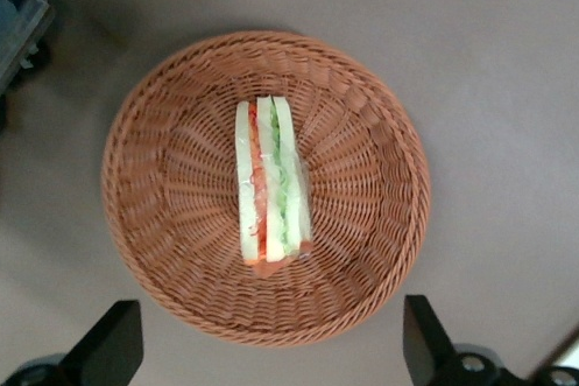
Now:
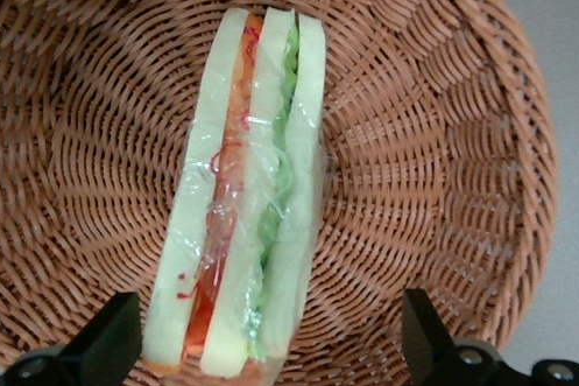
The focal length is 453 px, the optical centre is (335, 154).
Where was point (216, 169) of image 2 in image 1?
[252, 182]
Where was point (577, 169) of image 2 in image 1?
[451, 132]
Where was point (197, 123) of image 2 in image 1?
[238, 164]
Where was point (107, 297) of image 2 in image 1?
[213, 271]
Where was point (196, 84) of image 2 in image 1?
[233, 143]
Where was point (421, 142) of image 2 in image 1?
[356, 142]
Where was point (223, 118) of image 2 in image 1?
[249, 158]
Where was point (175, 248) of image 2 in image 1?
[244, 217]
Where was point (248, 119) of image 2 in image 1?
[261, 156]
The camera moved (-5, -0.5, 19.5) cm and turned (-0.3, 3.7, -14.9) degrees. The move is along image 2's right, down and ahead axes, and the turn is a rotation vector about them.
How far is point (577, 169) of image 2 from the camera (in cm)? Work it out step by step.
Same point in image 1: (451, 132)
Lens distortion: small
Without the rotation = (451, 132) rotated by (0.3, -3.7, 14.9) degrees = (423, 156)
Parallax in x = 423 - 577 = -154 px
Pixels from centre = 423 - 335 = 88 px
Depth = (focal length * move right - pixels from centre * move ahead) / parallax = (453 * (-5) - 88 * 19.5) / (-154) = (-2265 - 1716) / (-154) = -3981 / (-154) = 25.9 cm
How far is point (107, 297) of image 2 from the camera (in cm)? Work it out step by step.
Same point in image 1: (213, 271)
Lens distortion: small
Without the rotation = (213, 271) rotated by (0.3, -3.7, 14.9) degrees = (155, 231)
Parallax in y = 231 - 297 = -66 px
Pixels from centre = 231 - 154 = 77 px
Depth = (focal length * move down - pixels from centre * move ahead) / parallax = (453 * (-0.5) - 77 * 19.5) / (-66) = (-226.5 - 1501.5) / (-66) = -1728 / (-66) = 26.2 cm
